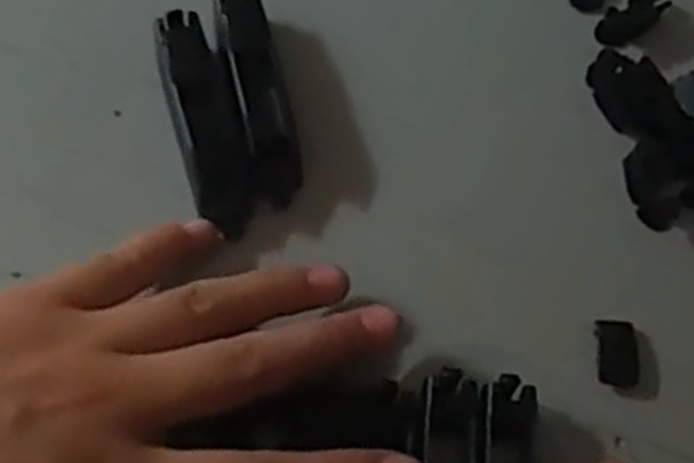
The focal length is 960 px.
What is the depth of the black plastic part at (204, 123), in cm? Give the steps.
Endpoints: (175, 9), (240, 236)
Physical size ≈ 7.5 cm
Size in pixels = √((240 − 175)² + (236 − 9)²) = 236 px
Distance from the camera = focal length × physical size ÷ size in pixels = 960 × 7.5 ÷ 236 = 30.5 cm
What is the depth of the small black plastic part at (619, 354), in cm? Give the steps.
Endpoints: (614, 320), (620, 388)
Physical size ≈ 2.1 cm
Size in pixels = √((620 − 614)² + (388 − 320)²) = 68 px
Distance from the camera = focal length × physical size ÷ size in pixels = 960 × 2.1 ÷ 68 = 29.6 cm
